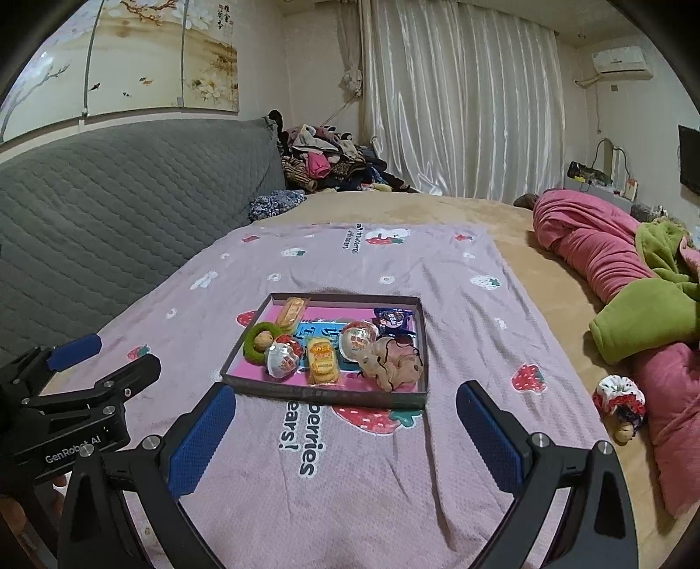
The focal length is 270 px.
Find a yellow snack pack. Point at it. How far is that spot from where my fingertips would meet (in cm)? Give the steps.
Where the fingertips would meet: pixel (349, 380), depth ≈ 12.9 cm
Yellow snack pack: pixel (324, 370), depth ≈ 36.8 cm
Forward = object depth − fingertip depth = 36.8 − 12.9 = 23.9 cm
Right of the fingertips ≈ -3.4 cm
Down from the fingertips ≈ 5.3 cm
Distance = √(forward² + right² + down²) = √(23.9² + (-3.4)² + 5.3²) = 24.7 cm
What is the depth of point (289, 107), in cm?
212.7
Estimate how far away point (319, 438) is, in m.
0.304
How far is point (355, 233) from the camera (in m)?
0.876
